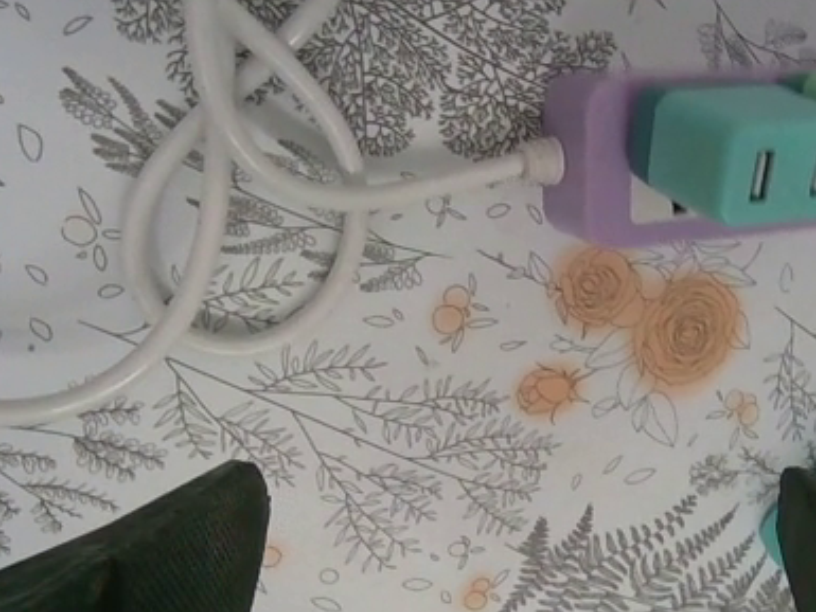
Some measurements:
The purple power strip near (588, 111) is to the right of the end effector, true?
Yes
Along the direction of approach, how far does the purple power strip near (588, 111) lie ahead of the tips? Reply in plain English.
Projected onto the approach axis, the distance from the fingertips to the purple power strip near (588, 111) comes to 12.0cm.
